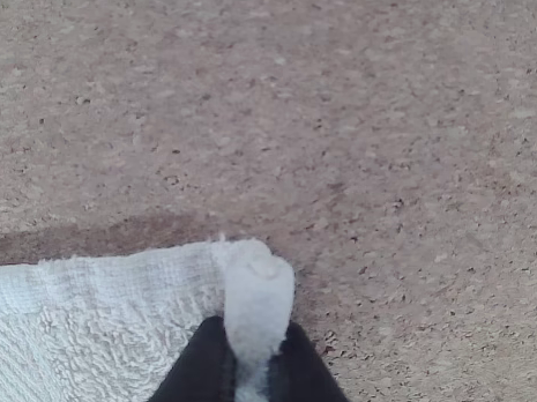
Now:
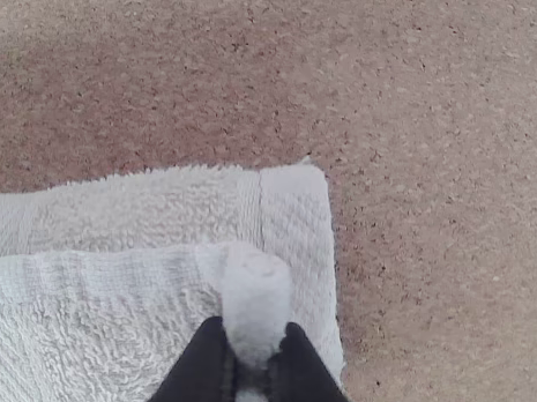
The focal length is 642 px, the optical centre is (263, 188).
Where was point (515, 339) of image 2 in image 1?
out of view
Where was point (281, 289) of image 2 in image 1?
moved
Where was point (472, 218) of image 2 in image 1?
out of view
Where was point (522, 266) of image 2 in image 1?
out of view
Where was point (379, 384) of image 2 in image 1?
out of view
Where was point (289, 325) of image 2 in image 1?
on the gripper
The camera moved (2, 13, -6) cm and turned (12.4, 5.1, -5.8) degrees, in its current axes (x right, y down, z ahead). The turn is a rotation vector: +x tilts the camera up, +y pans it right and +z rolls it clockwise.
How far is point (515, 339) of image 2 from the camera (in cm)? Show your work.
In image 1: out of view, so can't triangulate
Depth ≈ 15.9 cm
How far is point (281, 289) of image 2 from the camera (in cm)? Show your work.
In image 1: it moved, so can't triangulate
Depth ≈ 9.2 cm
